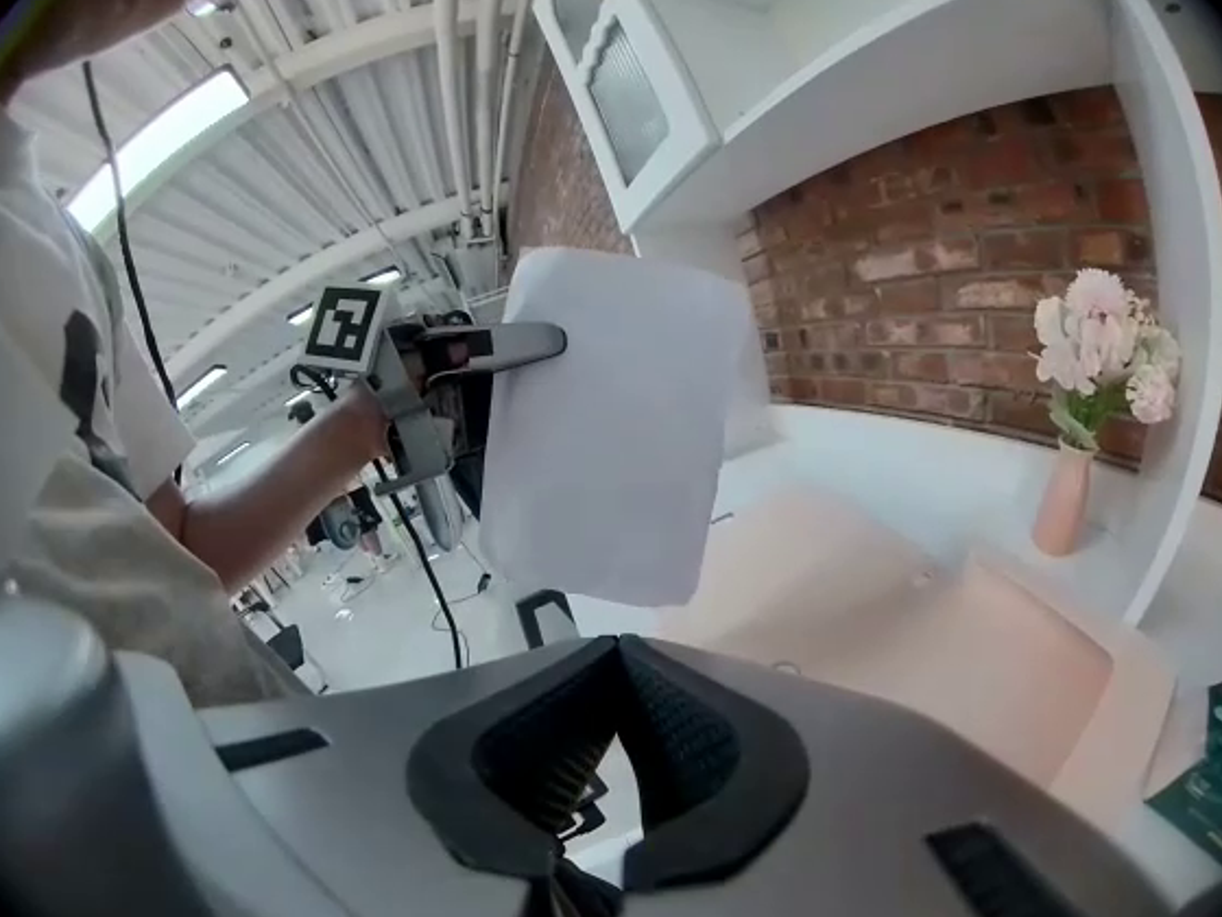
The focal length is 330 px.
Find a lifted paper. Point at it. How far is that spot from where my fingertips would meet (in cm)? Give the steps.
Where the fingertips would meet: pixel (599, 634), depth ≈ 10.7 cm
Lifted paper: pixel (607, 422), depth ≈ 25.0 cm
Ahead = object depth − fingertip depth = 25.0 − 10.7 = 14.3 cm
Right of the fingertips ≈ -0.2 cm
Down from the fingertips ≈ -9.7 cm
Straight-line distance = √(ahead² + right² + down²) = √(14.3² + (-0.2)² + (-9.7)²) = 17.3 cm
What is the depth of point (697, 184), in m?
0.383
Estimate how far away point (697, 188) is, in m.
0.398
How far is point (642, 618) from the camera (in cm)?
38.1
